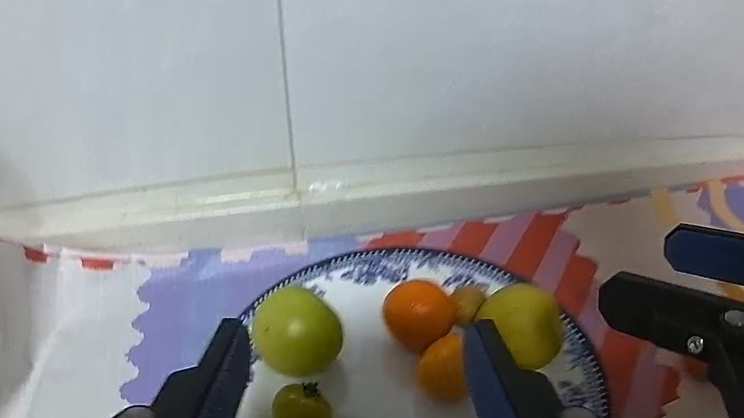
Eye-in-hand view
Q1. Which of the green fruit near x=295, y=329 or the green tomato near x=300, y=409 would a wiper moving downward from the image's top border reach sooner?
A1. the green fruit

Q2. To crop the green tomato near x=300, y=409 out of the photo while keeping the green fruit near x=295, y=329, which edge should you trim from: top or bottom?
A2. bottom

